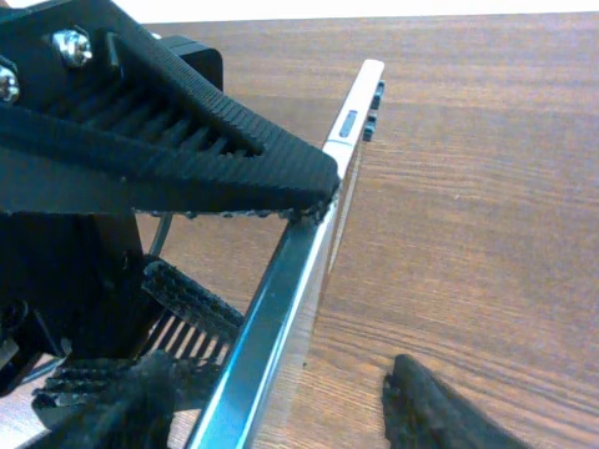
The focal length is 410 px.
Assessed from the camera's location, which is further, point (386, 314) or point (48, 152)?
point (386, 314)

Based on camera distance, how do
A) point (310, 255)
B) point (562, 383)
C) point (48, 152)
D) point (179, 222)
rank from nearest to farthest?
point (48, 152) → point (310, 255) → point (562, 383) → point (179, 222)

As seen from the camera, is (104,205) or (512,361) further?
(512,361)

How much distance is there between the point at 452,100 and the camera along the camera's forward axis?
0.41 meters

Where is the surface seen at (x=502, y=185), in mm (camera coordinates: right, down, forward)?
(172, -33, 351)

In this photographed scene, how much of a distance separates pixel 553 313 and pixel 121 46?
0.32m

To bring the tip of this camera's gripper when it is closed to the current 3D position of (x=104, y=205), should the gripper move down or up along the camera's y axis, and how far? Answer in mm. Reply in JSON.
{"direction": "up", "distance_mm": 38}

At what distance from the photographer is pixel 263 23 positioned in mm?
567

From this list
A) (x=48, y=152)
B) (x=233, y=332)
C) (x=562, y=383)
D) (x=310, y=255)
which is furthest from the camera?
(x=562, y=383)

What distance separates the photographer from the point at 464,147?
1.245ft

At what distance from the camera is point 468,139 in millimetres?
383

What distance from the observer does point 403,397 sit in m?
0.08

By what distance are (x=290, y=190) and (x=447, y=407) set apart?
4.6 centimetres

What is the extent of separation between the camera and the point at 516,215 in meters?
0.33

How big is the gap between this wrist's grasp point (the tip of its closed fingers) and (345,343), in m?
0.23

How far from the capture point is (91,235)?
133mm

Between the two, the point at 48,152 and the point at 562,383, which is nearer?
the point at 48,152

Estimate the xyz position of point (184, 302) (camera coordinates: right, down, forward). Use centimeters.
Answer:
(-4.2, 2.8, 14.4)

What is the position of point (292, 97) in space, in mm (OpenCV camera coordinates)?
(-9, -148, 473)

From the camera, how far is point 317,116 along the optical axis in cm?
44.7

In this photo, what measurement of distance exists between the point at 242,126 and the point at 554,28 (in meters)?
0.48

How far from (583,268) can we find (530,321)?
0.06 meters

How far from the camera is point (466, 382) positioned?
0.28 meters

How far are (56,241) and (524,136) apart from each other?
38.2cm

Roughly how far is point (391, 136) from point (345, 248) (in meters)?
0.13

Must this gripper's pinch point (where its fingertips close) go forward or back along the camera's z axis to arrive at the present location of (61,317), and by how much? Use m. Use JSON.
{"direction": "forward", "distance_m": 0.034}

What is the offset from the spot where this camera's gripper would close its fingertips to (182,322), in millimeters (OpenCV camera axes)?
(-38, 1, 50)
